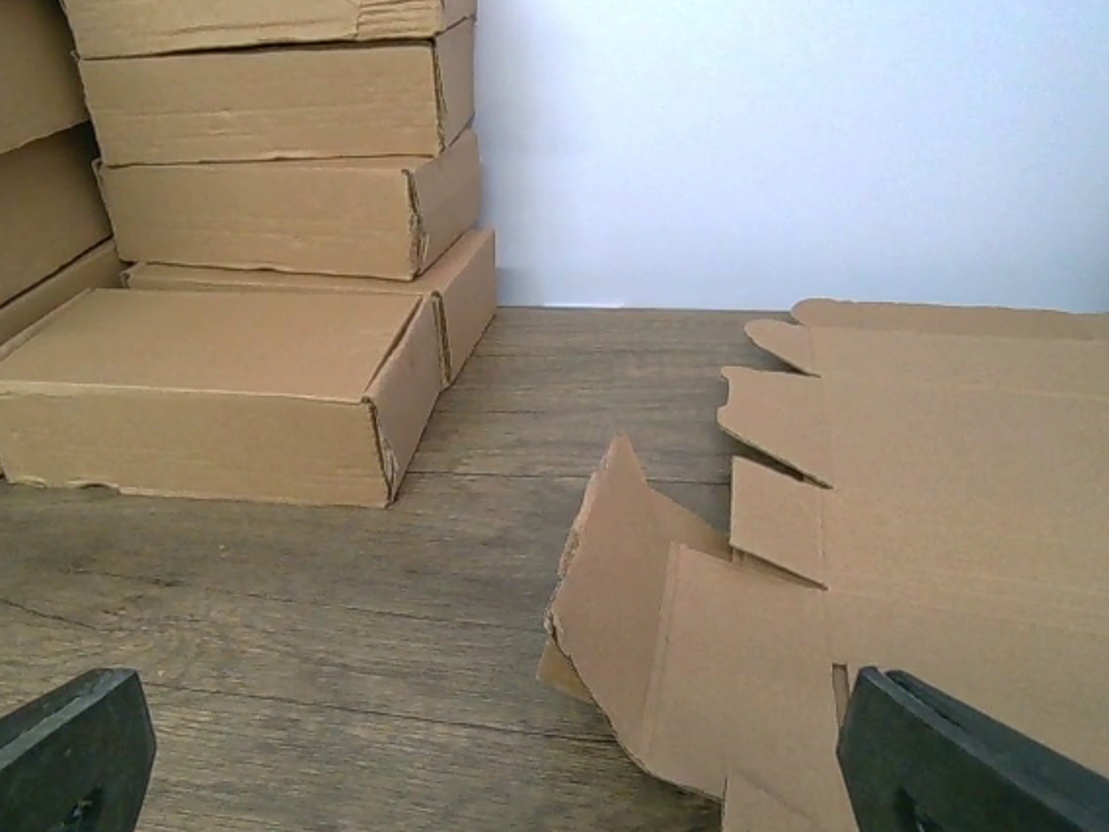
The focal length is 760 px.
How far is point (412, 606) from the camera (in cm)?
26.6
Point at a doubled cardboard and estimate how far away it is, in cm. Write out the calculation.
Pixel: (123, 14)
Endpoints: (69, 16), (470, 16)
Size in pixels = 470 - 69 = 401 px
Physical size ≈ 18.9 cm
Depth = focal length * physical size / size in pixels = 760 * 18.9 / 401 = 35.8 cm
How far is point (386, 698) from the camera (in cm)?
23.5
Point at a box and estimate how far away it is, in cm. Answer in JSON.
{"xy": [293, 398], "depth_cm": 28.9}
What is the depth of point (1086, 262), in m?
0.441
